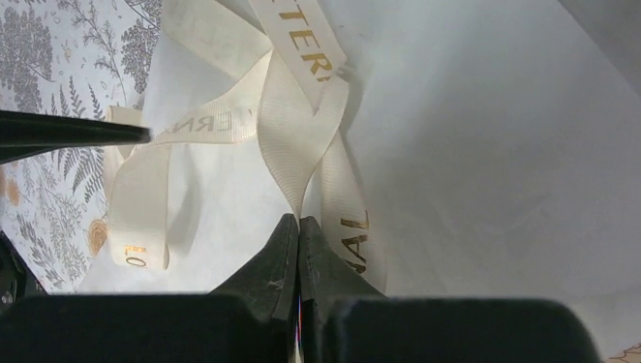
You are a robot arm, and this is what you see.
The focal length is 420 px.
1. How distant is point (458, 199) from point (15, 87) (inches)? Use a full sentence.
Point (458, 199) lies at a distance from point (15, 87) of about 17.7 inches.
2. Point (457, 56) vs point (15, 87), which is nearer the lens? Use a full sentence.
In the depth comparison of point (457, 56) and point (15, 87), the closer one is point (457, 56).
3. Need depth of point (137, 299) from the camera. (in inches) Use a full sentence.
The distance between the camera and point (137, 299) comes out to 1.3 inches.
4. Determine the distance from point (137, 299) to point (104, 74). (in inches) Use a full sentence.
The actual distance between point (137, 299) and point (104, 74) is close to 12.8 inches.
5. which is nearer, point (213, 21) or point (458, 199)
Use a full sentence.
For point (213, 21) versus point (458, 199), closer to the camera is point (458, 199).
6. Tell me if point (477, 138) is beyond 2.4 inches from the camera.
yes
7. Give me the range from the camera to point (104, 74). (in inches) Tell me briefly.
Point (104, 74) sits 12.1 inches from the camera.
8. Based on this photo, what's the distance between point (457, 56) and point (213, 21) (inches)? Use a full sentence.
Taking depth into account, point (457, 56) and point (213, 21) are 4.3 inches apart.
